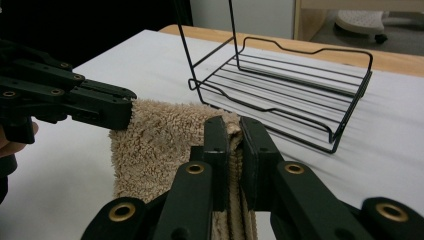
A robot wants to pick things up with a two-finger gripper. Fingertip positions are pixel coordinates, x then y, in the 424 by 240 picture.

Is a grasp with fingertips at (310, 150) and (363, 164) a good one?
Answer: No

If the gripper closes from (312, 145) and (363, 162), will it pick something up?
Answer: No

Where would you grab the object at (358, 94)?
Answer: [[340, 106], [366, 113]]

